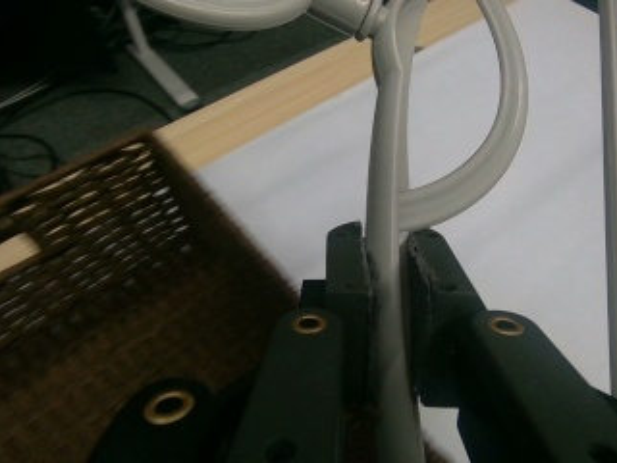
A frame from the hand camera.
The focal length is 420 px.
Prompt: Estimate how far from the lens the basket seen at 81,290 is. In millimeters, please. A rough figure will do.
Response: 324 millimetres

Prompt: Estimate depth: the surface at 116,242. In millimeters, please. A rough figure will do.
Response: 316 millimetres

Prompt: Could you tell me how far apart the basket seen at 81,290 and the surface at 112,134 really are? In millimeters, please. A rough figure will do.
Response: 1338 millimetres

